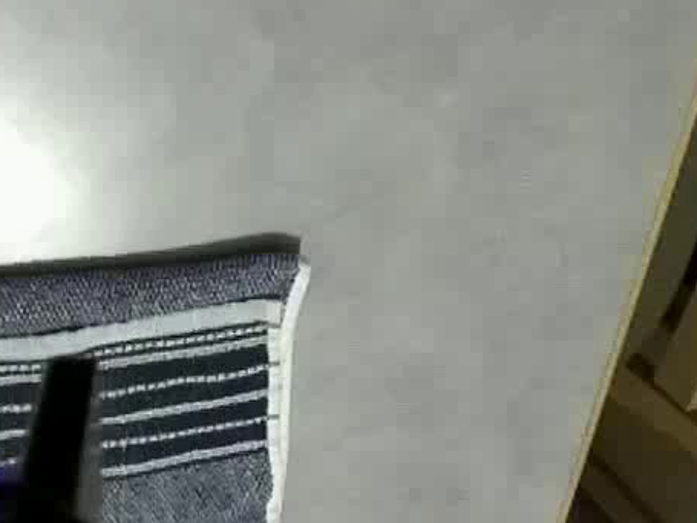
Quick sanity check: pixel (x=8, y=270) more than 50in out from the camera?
no
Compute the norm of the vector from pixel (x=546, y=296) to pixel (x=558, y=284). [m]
~0.01m
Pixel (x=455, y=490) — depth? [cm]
~80cm
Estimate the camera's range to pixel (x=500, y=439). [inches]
~31in
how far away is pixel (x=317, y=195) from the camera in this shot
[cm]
~64cm
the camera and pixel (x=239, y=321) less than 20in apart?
no
